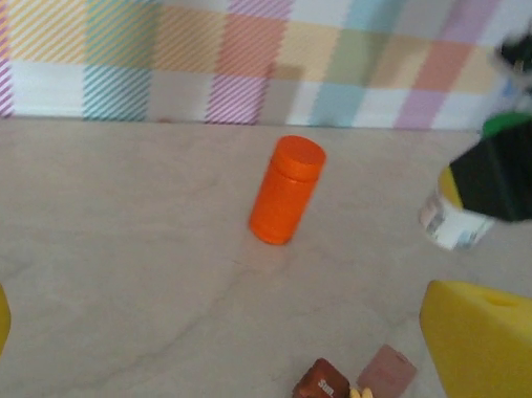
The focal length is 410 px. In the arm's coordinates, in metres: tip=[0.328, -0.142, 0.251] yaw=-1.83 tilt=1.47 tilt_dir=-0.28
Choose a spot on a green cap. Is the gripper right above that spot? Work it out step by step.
Green cap: pixel (507, 122)
Where the gripper would land: below the image
Gap right in the image ≈ 0.215 m
Gap up in the image ≈ 0.193 m
Image right, in the arm's axes = (cos(yaw), sin(yaw)) = (cos(-1.83), sin(-1.83)) = (-0.256, -0.967)
Image up, in the arm's axes = (-sin(yaw), cos(yaw)) = (0.967, -0.256)
Move = gap right · image right + gap up · image up = 0.215 · (-0.256, -0.967) + 0.193 · (0.967, -0.256) = (0.132, -0.257) m
Goal = tip + move = (0.328, -0.142) + (0.132, -0.257) = (0.460, -0.399) m
Length of the move = √(0.132² + (-0.257)²) = 0.289 m
Lined up (within 0.02 m)? 0.289 ≥ 0.02, so no
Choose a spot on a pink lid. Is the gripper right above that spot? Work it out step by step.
Pink lid: pixel (388, 372)
Where the gripper would land: below the image
Gap right in the image ≈ 0.176 m
Gap up in the image ≈ 0.110 m
Image right, in the arm's axes = (cos(yaw), sin(yaw)) = (cos(-1.83), sin(-1.83)) = (-0.256, -0.967)
Image up, in the arm's axes = (-sin(yaw), cos(yaw)) = (0.967, -0.256)
Move = gap right · image right + gap up · image up = 0.176 · (-0.256, -0.967) + 0.110 · (0.967, -0.256) = (0.061, -0.198) m
Goal = tip + move = (0.328, -0.142) + (0.061, -0.198) = (0.389, -0.340) m
Length of the move = √(0.061² + (-0.198)²) = 0.207 m
Lined up (within 0.02 m)? 0.207 ≥ 0.02, so no
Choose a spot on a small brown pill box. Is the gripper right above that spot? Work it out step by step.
Small brown pill box: pixel (322, 381)
Where the gripper would land: below the image
Gap right in the image ≈ 0.129 m
Gap up in the image ≈ 0.107 m
Image right, in the arm's axes = (cos(yaw), sin(yaw)) = (cos(-1.83), sin(-1.83)) = (-0.256, -0.967)
Image up, in the arm's axes = (-sin(yaw), cos(yaw)) = (0.967, -0.256)
Move = gap right · image right + gap up · image up = 0.129 · (-0.256, -0.967) + 0.107 · (0.967, -0.256) = (0.070, -0.152) m
Goal = tip + move = (0.328, -0.142) + (0.070, -0.152) = (0.398, -0.294) m
Length of the move = √(0.070² + (-0.152)²) = 0.167 m
Lined up (within 0.02 m)? 0.167 ≥ 0.02, so no
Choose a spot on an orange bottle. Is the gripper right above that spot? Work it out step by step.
Orange bottle: pixel (286, 189)
Where the gripper would land: below the image
Gap right in the image ≈ 0.105 m
Gap up in the image ≈ 0.258 m
Image right, in the arm's axes = (cos(yaw), sin(yaw)) = (cos(-1.83), sin(-1.83)) = (-0.256, -0.967)
Image up, in the arm's axes = (-sin(yaw), cos(yaw)) = (0.967, -0.256)
Move = gap right · image right + gap up · image up = 0.105 · (-0.256, -0.967) + 0.258 · (0.967, -0.256) = (0.223, -0.168) m
Goal = tip + move = (0.328, -0.142) + (0.223, -0.168) = (0.551, -0.310) m
Length of the move = √(0.223² + (-0.168)²) = 0.279 m
Lined up (within 0.02 m)? 0.279 ≥ 0.02, so no
